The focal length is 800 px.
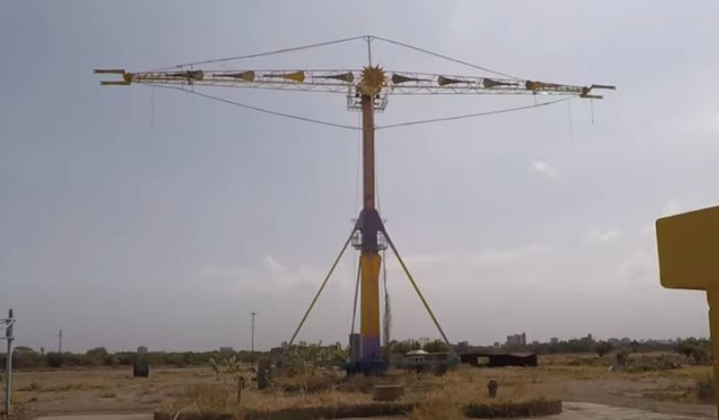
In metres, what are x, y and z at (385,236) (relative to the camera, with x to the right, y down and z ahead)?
(1.54, 1.57, 48.25)

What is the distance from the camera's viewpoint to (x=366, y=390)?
34344 mm

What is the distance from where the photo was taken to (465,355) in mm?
66500

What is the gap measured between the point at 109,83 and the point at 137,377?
19686mm

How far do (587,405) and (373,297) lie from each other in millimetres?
21807

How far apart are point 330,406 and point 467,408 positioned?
4019 mm

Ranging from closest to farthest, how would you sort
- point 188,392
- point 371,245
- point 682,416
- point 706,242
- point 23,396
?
point 706,242 < point 682,416 < point 188,392 < point 23,396 < point 371,245

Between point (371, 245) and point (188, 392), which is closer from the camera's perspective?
point (188, 392)

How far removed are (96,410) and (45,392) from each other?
39.9ft

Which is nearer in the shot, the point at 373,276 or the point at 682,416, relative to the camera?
the point at 682,416

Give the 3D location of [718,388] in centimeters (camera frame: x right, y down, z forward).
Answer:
(241, 120, 539)

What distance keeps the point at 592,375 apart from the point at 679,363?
1162cm

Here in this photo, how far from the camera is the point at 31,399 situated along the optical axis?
32812mm

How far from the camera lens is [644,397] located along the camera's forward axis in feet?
100

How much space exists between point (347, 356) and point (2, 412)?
26119 mm

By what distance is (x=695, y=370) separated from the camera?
45.2 m

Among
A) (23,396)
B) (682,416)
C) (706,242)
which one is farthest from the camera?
(23,396)

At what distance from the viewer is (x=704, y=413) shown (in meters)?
23.3

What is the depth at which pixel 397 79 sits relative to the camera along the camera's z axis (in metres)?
54.6

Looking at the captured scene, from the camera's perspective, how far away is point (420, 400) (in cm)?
2395

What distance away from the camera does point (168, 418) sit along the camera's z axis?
21.3 m

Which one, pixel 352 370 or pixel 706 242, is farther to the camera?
pixel 352 370

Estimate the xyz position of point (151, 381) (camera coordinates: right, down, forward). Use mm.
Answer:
(-12617, 10389, 48625)
